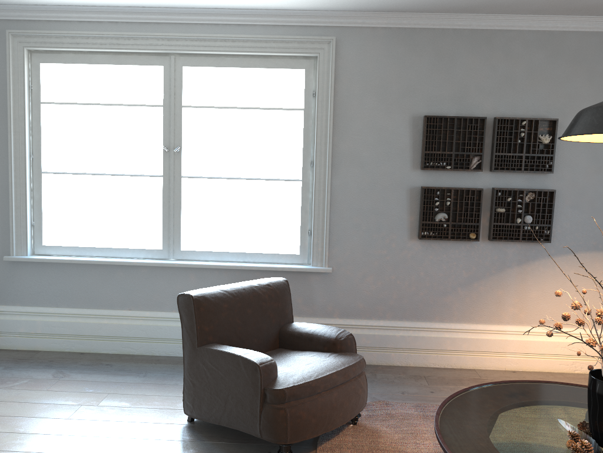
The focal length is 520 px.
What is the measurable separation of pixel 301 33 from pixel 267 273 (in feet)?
6.25

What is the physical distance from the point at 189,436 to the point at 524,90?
3408 millimetres

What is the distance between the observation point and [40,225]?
4.29 metres

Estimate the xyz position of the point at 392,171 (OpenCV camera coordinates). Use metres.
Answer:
(0.72, -0.40, 4.11)

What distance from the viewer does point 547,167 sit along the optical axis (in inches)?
158

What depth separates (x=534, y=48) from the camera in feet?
13.1

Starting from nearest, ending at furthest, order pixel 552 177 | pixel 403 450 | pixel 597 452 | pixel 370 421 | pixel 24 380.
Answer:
1. pixel 597 452
2. pixel 403 450
3. pixel 370 421
4. pixel 24 380
5. pixel 552 177

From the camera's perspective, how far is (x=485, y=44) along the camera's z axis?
13.1 feet

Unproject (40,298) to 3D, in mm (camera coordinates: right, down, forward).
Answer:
(-2152, 622, 4304)

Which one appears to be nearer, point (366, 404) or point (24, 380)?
point (366, 404)

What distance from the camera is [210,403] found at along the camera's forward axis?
9.57ft

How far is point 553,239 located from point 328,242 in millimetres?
1763

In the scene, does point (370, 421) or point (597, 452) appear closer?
point (597, 452)

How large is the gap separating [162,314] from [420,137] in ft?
8.21

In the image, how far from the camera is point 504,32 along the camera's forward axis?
3.99 meters

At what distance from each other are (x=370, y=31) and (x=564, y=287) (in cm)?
252

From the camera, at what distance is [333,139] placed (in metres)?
4.10

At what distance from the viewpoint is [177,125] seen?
13.7 feet

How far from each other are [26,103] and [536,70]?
4.00 m

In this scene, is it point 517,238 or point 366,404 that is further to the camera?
point 517,238

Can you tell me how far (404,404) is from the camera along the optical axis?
338 cm

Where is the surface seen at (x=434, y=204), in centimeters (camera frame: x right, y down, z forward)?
(103, -14, 405)

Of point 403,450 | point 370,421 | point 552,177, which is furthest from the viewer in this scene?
point 552,177
